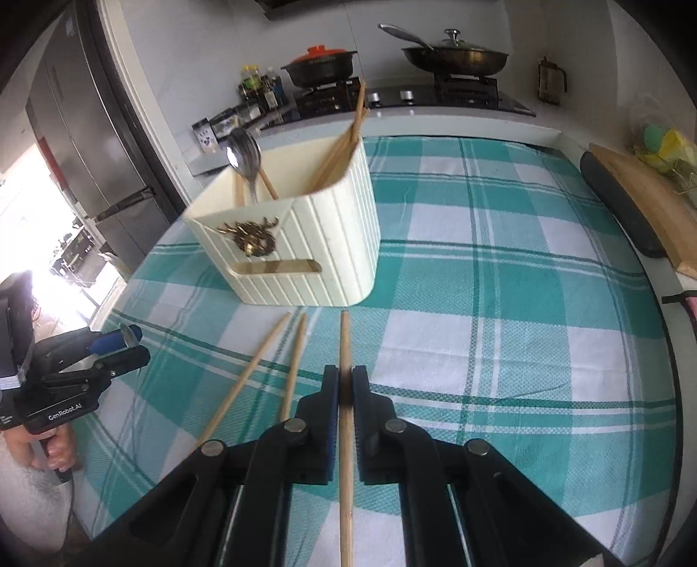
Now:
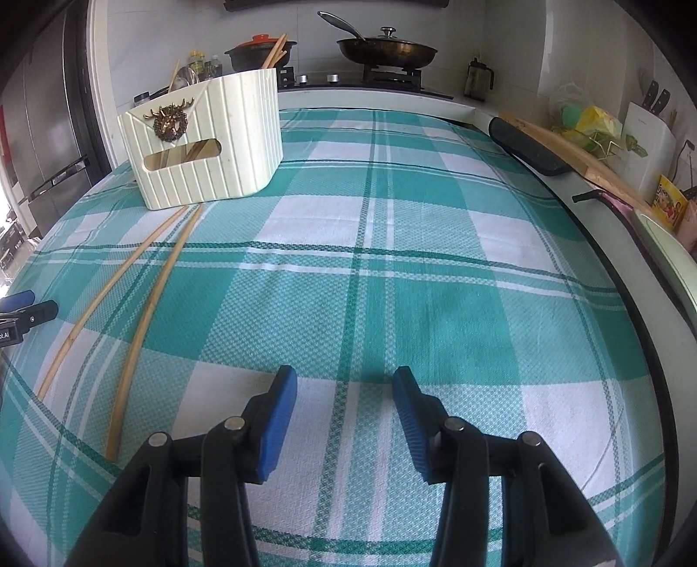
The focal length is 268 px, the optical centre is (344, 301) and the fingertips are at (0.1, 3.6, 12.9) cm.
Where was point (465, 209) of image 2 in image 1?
[565, 325]
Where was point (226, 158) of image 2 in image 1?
[329, 277]
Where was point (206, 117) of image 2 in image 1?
[299, 240]
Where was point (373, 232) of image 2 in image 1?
[480, 374]
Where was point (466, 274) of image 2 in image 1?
[550, 423]
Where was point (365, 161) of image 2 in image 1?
[468, 245]
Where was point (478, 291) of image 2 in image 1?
[555, 442]
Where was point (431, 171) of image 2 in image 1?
[534, 260]
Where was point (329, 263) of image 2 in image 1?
[441, 417]
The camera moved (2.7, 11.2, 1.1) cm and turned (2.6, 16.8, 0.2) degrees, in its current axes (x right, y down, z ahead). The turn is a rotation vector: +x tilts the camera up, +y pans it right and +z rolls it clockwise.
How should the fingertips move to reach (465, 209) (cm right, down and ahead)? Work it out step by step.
Match in image 1: (565, 325)
Lens distortion: too large to triangulate
Estimated depth ≈ 21.2 cm
Right of the camera ≈ 10.9 cm
Down from the camera ≈ -8.3 cm
Offset = (right, down, depth) - fingertips = (10.9, -8.3, 21.2) - (0.1, 3.6, 12.9) = (10.8, -11.9, 8.3) cm
Between the fingers? no
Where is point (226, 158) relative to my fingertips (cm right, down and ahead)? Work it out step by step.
Match in image 1: (329, 277)
Lens distortion: too large to triangulate
Estimated depth ≈ 18.8 cm
Right of the camera ≈ -9.9 cm
Down from the camera ≈ -12.1 cm
Offset = (right, down, depth) - fingertips = (-9.9, -12.1, 18.8) - (0.1, 3.6, 12.9) = (-10.0, -15.7, 5.9) cm
Between the fingers? no
